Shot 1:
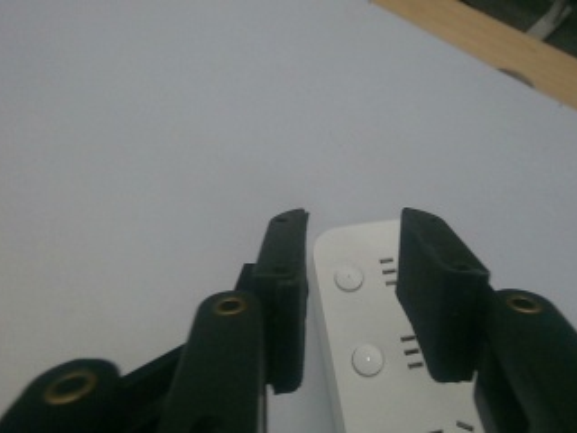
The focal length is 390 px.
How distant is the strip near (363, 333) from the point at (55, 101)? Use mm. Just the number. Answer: 278
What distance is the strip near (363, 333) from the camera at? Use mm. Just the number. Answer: 181
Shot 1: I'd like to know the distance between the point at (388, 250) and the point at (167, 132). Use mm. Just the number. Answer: 179
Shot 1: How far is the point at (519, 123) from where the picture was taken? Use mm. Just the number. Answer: 286
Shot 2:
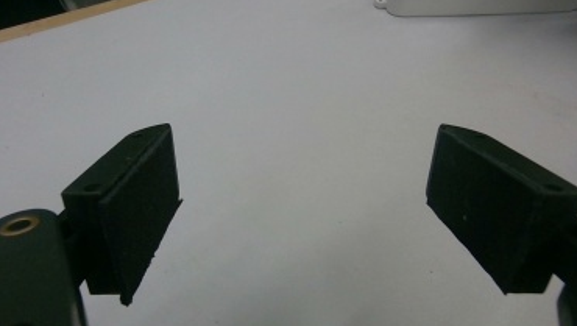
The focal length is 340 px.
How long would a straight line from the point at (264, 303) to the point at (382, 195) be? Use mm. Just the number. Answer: 95
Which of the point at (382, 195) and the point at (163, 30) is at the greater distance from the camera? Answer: point at (163, 30)
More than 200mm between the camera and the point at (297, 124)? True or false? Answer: true
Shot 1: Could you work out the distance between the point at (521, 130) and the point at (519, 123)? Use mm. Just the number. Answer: 7
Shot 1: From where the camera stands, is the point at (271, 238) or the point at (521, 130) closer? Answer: point at (271, 238)
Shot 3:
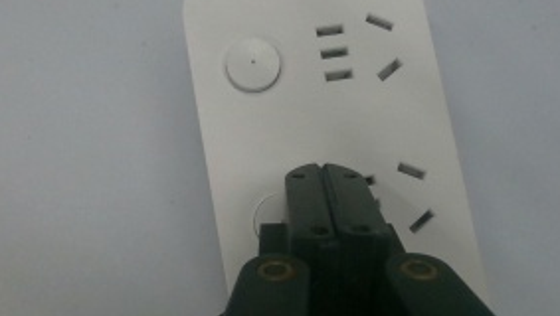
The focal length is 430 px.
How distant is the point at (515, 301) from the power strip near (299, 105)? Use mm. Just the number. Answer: 104
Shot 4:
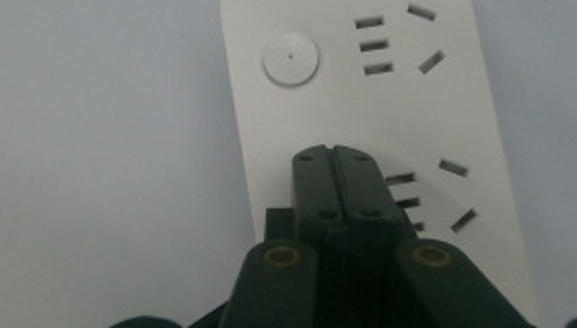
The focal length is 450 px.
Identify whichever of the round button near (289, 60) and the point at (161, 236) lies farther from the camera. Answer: point at (161, 236)
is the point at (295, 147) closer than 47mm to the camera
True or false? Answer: false
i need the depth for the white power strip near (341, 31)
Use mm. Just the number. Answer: 116
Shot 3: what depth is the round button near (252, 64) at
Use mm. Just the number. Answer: 113
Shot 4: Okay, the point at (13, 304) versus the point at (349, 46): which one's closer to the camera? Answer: point at (349, 46)
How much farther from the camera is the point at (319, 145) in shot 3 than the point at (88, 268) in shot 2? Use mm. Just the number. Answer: 40
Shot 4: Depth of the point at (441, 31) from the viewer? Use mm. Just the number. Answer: 117
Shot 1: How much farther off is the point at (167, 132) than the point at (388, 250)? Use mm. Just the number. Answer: 83
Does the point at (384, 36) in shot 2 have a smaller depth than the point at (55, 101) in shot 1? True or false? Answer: false
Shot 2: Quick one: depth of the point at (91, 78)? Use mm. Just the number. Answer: 313
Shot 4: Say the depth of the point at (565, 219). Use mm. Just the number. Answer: 147
